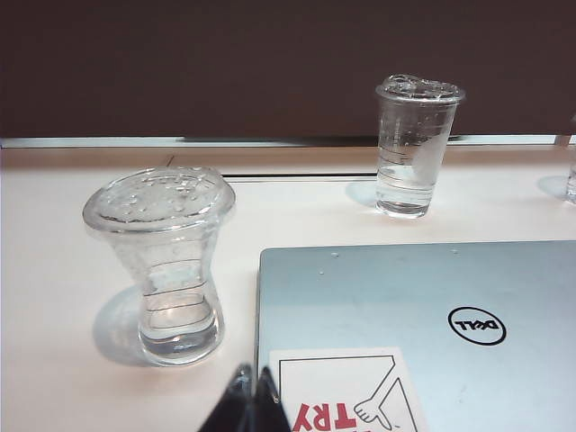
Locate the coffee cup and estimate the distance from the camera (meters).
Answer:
(166, 261), 0.245 meters

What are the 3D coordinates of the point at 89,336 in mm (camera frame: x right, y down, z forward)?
(-161, 93, 321)

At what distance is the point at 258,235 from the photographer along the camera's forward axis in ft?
1.502

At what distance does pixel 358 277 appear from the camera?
356mm

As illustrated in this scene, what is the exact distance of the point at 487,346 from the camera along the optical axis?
28.9 cm

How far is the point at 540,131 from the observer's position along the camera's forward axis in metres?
0.728

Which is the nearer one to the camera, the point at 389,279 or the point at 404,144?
the point at 389,279

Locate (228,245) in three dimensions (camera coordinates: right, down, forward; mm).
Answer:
(-73, 30, 440)

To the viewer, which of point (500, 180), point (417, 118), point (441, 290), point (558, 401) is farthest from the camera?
point (500, 180)

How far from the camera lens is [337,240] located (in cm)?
44.9

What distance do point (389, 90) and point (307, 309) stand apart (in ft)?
0.856

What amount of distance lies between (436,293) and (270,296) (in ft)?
0.448

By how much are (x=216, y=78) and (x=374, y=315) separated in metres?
0.489

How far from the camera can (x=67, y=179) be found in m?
0.590

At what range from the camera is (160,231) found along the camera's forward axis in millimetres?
230

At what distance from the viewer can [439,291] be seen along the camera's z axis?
0.341 m

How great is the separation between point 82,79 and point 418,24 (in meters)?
0.528

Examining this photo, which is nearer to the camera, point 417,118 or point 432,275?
point 432,275
